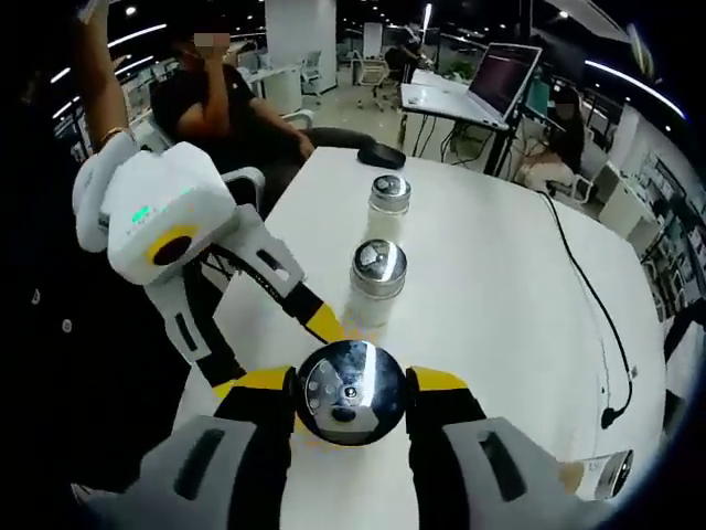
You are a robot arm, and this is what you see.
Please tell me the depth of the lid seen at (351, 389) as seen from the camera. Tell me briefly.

9.8 centimeters, roughly.

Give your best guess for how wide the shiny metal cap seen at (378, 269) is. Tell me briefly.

That'd be about 4.2 centimeters.

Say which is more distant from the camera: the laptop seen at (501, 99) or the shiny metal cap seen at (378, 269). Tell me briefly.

Looks like the laptop.

